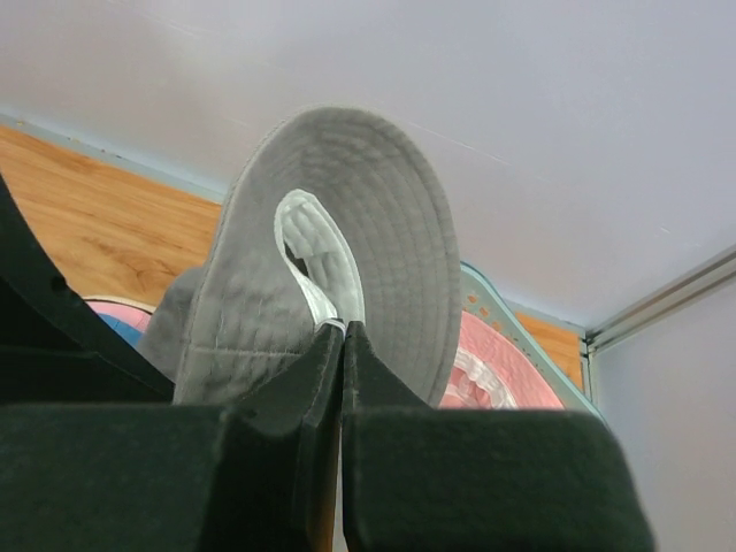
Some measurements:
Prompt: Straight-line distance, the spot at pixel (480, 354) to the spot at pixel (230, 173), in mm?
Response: 441 mm.

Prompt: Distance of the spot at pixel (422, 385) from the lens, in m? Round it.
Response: 0.18 m.

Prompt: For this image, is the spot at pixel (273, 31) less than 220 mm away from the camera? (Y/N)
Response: N.

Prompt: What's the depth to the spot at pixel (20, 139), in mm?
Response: 636 mm.

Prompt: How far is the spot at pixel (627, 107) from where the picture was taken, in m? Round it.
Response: 0.47 m.

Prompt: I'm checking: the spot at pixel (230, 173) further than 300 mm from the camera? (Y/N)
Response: Y.

